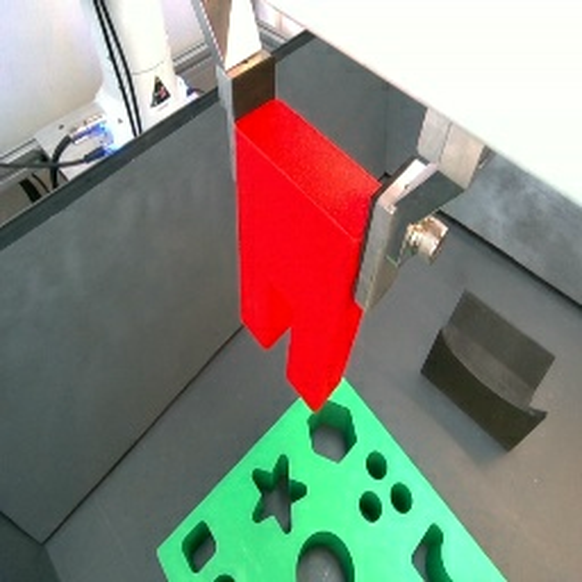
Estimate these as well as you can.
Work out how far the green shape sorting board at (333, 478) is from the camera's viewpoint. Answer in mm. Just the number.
355
